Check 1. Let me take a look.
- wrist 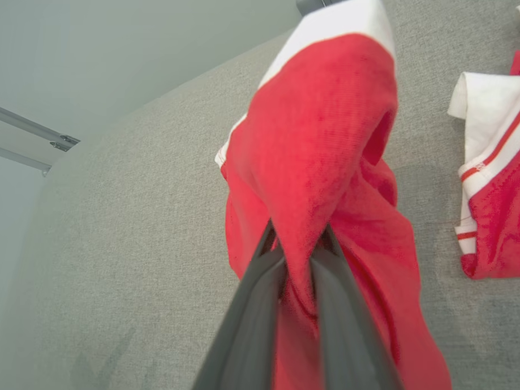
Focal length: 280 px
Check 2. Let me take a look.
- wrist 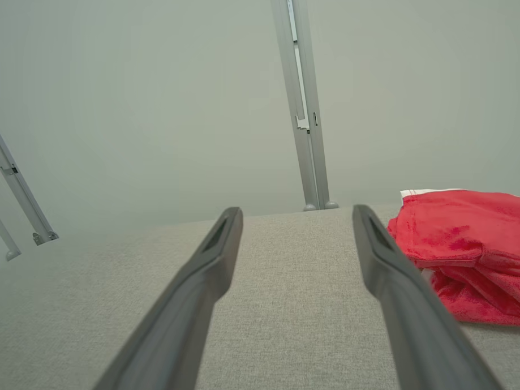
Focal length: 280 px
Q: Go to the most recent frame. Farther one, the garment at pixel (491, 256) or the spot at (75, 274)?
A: spot at (75, 274)
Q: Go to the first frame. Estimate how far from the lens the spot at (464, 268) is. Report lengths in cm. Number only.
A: 14.6
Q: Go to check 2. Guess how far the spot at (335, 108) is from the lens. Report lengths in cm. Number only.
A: 70.1
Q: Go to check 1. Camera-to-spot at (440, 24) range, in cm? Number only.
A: 21.7
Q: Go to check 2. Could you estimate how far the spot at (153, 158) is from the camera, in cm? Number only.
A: 88.6
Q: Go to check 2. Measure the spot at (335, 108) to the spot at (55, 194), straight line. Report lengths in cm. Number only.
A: 100.1
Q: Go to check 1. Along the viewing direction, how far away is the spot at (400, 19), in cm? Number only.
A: 24.4
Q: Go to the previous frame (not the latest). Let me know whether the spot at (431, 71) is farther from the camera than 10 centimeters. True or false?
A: True.
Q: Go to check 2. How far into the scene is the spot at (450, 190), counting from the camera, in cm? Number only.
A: 32.1
